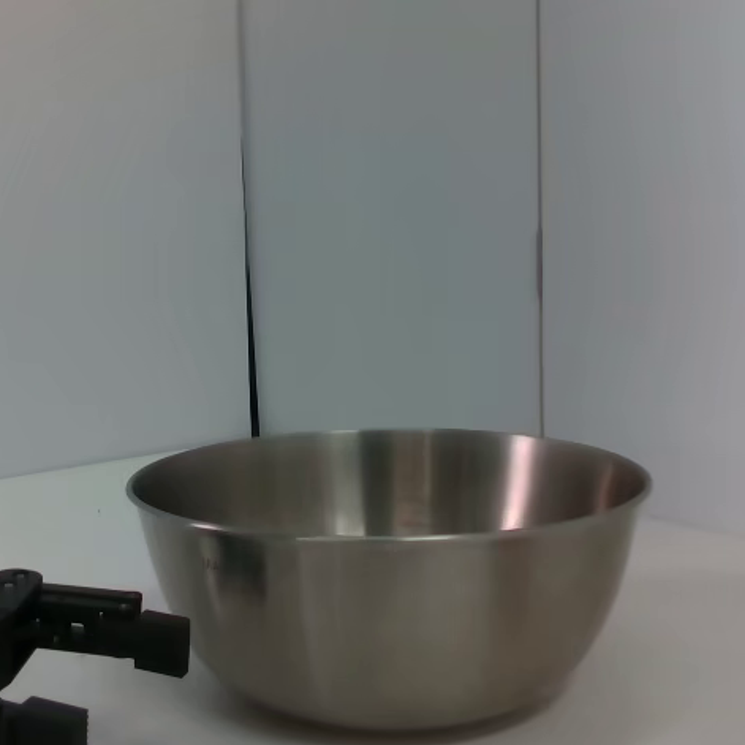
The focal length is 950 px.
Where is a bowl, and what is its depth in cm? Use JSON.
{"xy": [377, 578], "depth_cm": 31.2}
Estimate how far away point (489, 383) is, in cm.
76.8
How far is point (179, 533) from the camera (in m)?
0.349
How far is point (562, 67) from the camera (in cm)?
67.1
